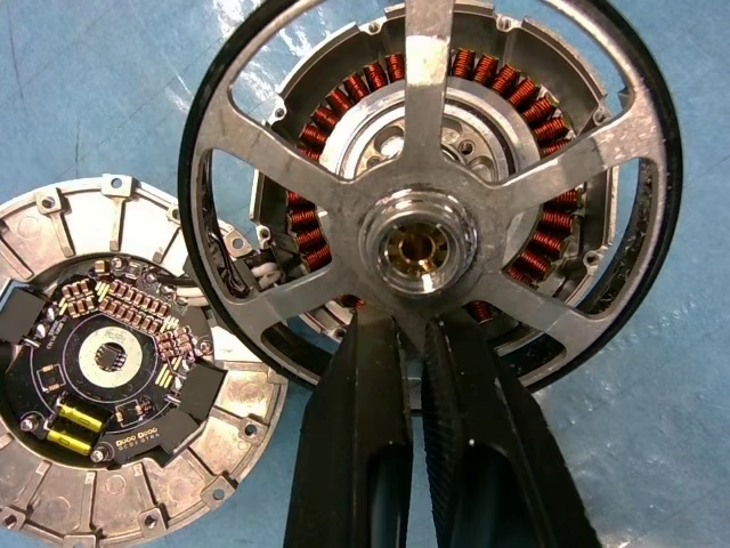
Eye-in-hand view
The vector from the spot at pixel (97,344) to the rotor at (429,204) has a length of 97 millimetres.
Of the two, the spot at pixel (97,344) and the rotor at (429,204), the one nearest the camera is the rotor at (429,204).
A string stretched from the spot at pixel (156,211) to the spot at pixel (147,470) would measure 67 millimetres.
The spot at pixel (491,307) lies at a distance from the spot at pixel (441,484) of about 46 millimetres.
